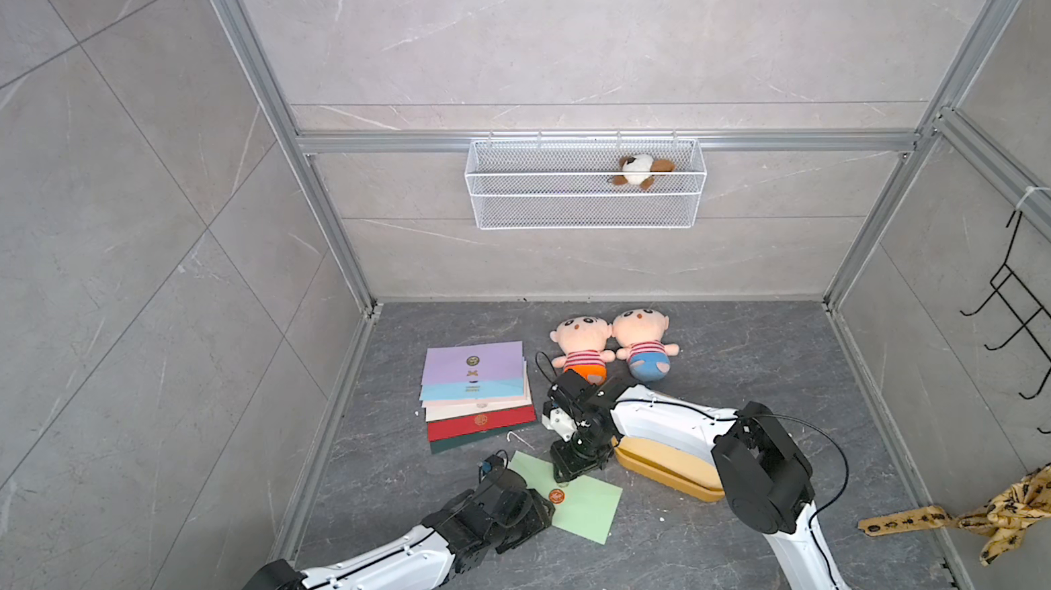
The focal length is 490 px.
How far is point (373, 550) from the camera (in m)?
0.543
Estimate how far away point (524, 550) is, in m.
0.847
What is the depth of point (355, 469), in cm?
94.8
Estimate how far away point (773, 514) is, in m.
0.541
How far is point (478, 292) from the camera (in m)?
1.256
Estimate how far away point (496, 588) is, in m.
0.811
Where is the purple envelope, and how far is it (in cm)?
(480, 362), 111.1 cm
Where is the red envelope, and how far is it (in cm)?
(436, 430), 99.5 cm
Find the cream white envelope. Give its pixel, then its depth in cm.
(437, 410), 102.0 cm
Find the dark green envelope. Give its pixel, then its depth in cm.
(447, 444), 98.2 cm
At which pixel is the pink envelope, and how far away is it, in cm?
(477, 400), 103.5 cm
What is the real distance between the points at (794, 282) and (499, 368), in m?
0.768
